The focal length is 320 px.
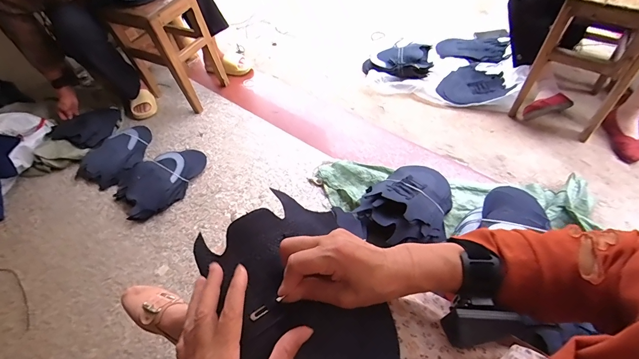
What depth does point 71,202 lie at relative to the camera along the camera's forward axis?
1138 millimetres

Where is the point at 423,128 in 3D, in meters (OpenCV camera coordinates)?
(0.390, -0.191, 1.212)

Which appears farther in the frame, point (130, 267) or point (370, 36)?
point (370, 36)

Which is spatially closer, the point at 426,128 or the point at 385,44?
the point at 426,128

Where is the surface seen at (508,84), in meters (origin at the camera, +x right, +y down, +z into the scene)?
(0.815, -0.409, 1.396)

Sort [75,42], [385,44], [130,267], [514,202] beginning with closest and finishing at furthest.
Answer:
[514,202], [130,267], [75,42], [385,44]

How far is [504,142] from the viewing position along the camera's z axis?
1174mm

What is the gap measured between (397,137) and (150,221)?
2.932 ft

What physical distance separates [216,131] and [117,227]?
1.603ft

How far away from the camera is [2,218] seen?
3.771 feet

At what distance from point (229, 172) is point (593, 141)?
131.4cm

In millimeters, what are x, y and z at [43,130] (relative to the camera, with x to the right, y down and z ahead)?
(-1094, -193, 1280)

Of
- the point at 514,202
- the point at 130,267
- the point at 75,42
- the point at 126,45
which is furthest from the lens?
the point at 126,45

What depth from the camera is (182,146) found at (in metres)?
1.253

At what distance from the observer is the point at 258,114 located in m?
1.395

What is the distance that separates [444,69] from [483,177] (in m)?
0.647

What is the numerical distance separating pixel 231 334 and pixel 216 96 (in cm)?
132.0

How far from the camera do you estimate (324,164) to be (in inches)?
43.13

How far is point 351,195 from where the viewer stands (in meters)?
0.995

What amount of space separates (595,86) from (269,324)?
1.830m

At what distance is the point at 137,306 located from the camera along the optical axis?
2.113 feet

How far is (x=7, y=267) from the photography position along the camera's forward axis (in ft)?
3.309

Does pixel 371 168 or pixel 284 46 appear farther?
pixel 284 46
